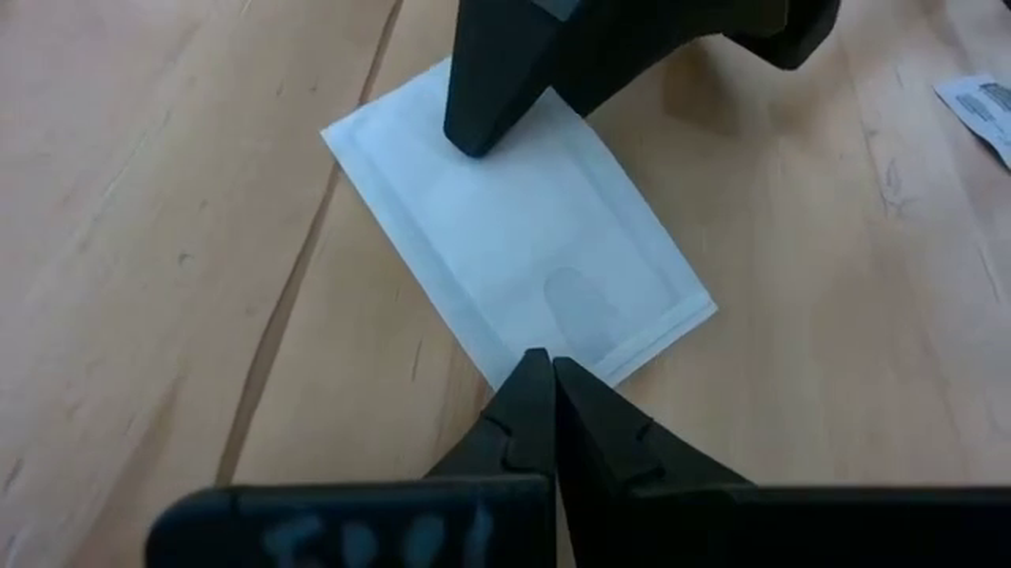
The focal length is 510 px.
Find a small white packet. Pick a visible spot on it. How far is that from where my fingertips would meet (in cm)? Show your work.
Where the fingertips would meet: pixel (557, 377), depth: about 11.0 cm
Small white packet: pixel (548, 267), depth: about 11.8 cm
Forward = object depth - fingertip depth = 11.8 - 11.0 = 0.8 cm
Right of the fingertips: about -0.1 cm
Down from the fingertips: about -2.4 cm
Total distance = sqrt(forward^2 + right^2 + down^2) = sqrt(0.8^2 + (-0.1)^2 + (-2.4)^2) = 2.5 cm
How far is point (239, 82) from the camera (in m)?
0.12
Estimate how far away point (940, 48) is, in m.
0.23
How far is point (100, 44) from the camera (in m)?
0.11
